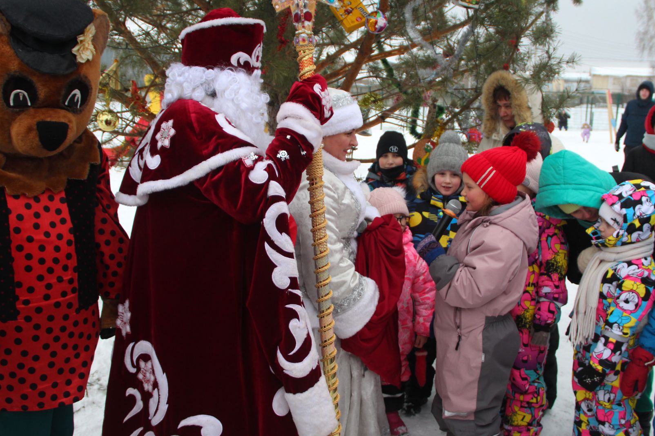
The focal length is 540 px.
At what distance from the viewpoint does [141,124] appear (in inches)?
129

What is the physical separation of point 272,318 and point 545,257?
1.62 meters

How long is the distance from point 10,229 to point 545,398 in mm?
2579

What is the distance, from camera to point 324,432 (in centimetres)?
176

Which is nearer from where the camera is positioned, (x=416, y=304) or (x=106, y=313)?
(x=106, y=313)

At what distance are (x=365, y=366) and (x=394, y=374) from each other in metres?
0.15

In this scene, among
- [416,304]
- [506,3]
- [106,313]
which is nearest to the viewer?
[106,313]

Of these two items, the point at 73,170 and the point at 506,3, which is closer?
the point at 73,170

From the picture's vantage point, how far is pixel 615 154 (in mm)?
15791

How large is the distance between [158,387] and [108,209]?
0.73m

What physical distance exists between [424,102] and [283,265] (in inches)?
81.0

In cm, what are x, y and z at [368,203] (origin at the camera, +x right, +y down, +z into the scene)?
(20, -7, 264)

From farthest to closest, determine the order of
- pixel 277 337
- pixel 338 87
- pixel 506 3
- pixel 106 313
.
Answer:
pixel 338 87 > pixel 506 3 > pixel 106 313 > pixel 277 337

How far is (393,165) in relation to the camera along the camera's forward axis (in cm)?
350

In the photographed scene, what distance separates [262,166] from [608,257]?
169 cm

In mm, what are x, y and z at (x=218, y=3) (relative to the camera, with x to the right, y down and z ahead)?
(-570, -1124, 2838)

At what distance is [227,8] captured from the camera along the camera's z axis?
6.41 ft

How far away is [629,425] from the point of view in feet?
8.13

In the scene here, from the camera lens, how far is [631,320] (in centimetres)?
232

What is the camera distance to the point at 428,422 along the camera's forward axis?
3156 millimetres

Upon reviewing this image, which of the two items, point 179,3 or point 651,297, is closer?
point 651,297

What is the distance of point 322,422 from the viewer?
1.75 metres

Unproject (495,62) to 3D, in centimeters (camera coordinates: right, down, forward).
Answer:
(110, -102, 350)
